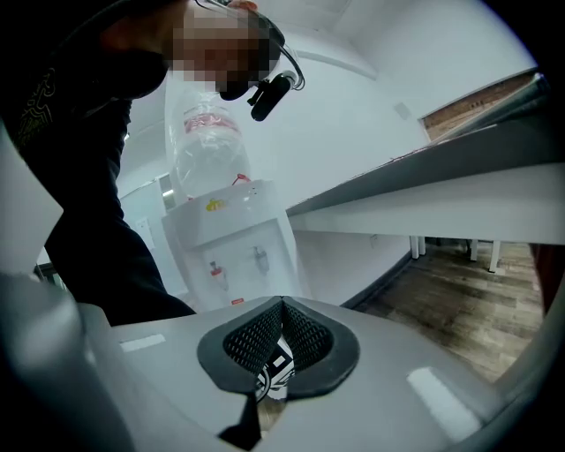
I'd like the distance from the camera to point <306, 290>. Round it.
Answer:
34 cm
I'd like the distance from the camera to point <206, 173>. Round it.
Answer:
31 cm
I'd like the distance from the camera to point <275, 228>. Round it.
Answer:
32 cm
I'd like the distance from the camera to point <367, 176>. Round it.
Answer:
11 cm
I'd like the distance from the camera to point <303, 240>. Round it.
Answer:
67 cm
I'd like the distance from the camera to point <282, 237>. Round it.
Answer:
32 cm
